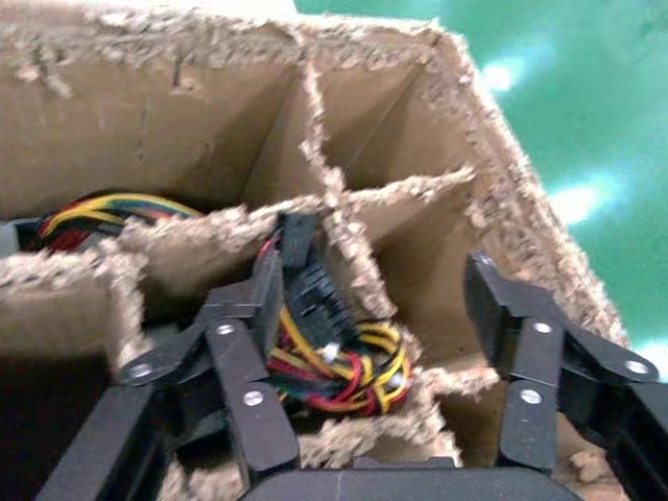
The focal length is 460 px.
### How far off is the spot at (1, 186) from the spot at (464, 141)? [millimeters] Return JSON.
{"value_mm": 237}

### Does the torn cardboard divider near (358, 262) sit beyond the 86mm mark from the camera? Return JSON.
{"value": true}

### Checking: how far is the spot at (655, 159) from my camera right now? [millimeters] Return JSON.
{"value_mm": 1897}

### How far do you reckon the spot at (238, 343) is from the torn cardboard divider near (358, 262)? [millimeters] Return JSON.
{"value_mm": 95}

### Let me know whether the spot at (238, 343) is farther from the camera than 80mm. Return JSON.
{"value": true}

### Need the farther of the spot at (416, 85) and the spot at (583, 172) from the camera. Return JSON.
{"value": "spot at (583, 172)"}

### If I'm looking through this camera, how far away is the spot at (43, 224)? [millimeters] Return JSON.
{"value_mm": 223}

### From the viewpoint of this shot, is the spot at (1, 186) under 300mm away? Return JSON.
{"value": true}

